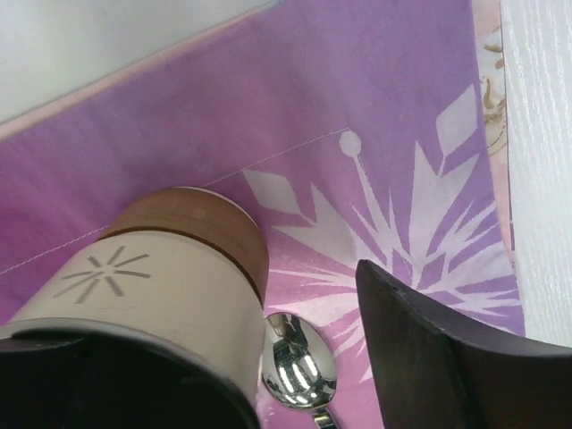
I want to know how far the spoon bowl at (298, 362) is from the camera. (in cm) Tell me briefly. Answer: It's about 19.6 cm away.
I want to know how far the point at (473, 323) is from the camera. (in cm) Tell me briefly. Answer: It's about 8.3 cm away.
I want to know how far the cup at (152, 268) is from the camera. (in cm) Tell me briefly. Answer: It's about 9.5 cm away.
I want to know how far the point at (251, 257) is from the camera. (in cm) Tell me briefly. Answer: It's about 12.9 cm away.
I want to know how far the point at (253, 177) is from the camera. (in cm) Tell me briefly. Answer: It's about 14.5 cm away.
